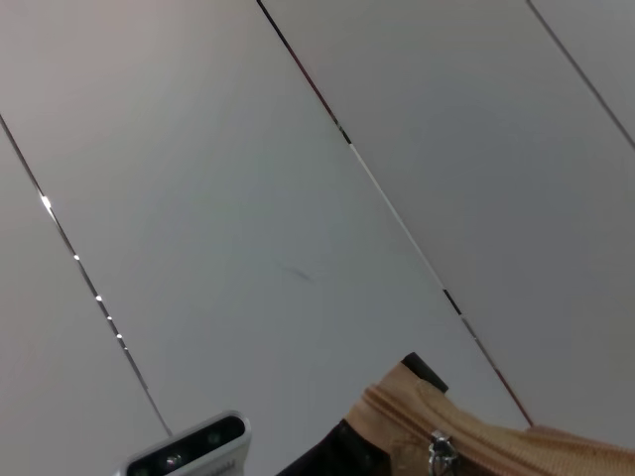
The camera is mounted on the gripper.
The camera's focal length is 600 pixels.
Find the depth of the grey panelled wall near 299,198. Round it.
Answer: 0.81 m
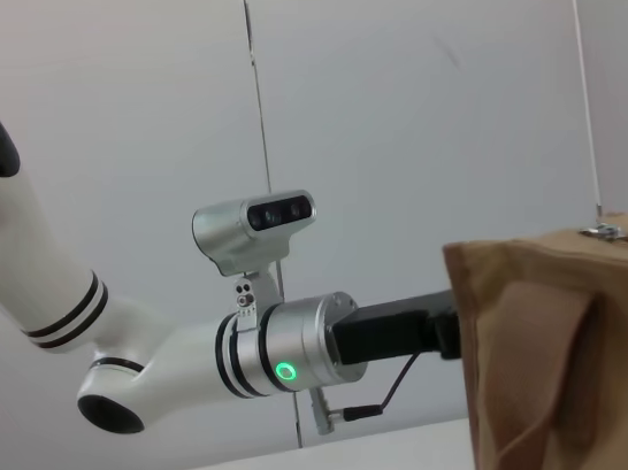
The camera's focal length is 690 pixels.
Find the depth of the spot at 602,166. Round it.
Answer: 0.82 m
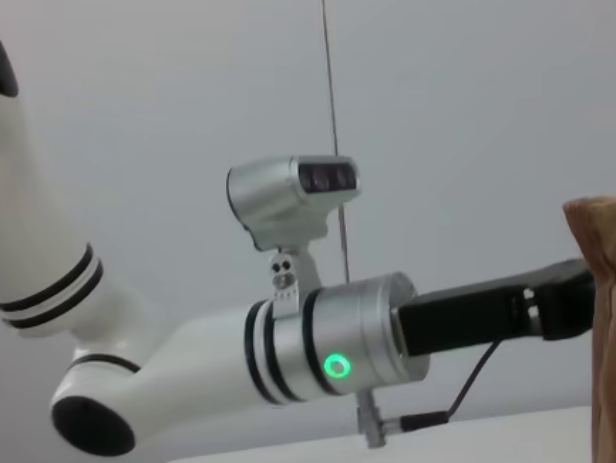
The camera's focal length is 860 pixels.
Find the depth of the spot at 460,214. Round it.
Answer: 0.80 m
